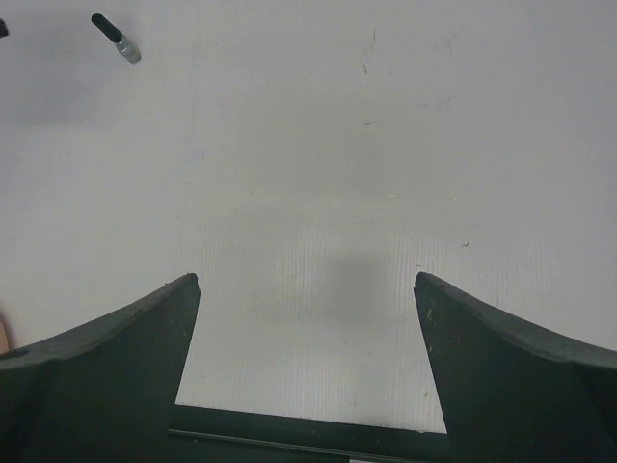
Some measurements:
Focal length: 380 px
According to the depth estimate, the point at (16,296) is 483 mm from the camera.
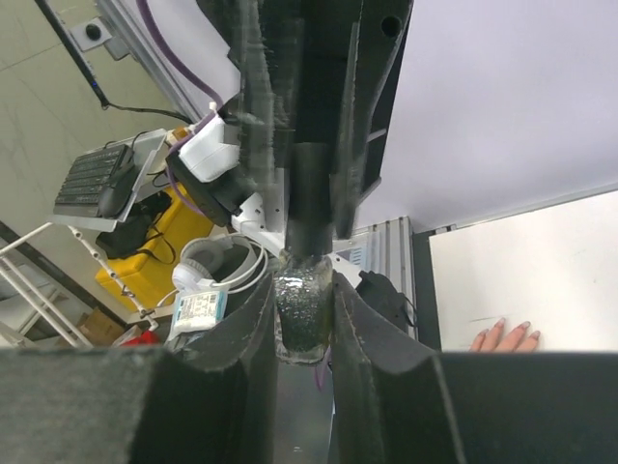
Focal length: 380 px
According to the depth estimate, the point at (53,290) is 2344 mm from the camera.
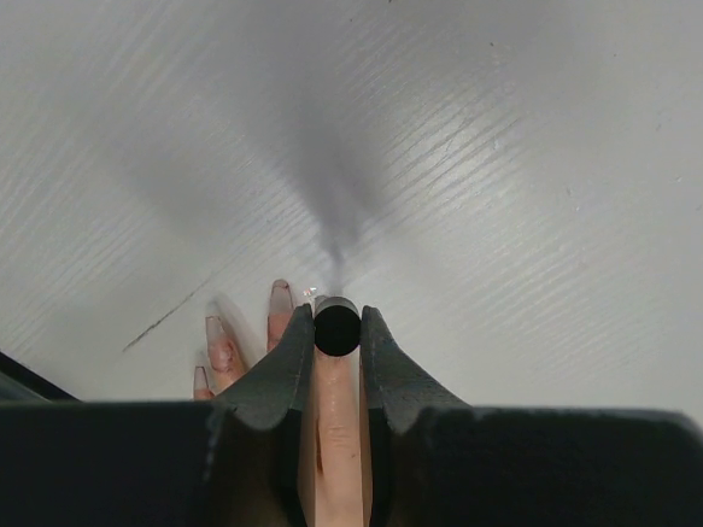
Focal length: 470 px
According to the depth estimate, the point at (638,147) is 155 mm from the camera.
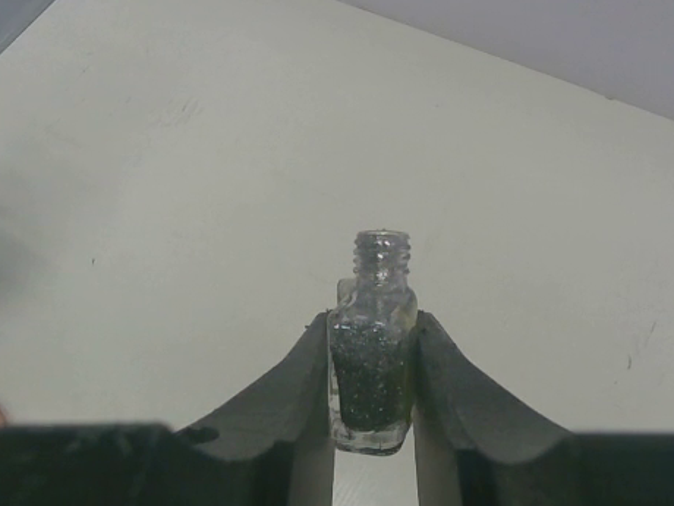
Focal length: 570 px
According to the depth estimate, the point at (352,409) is 120 mm from the camera.
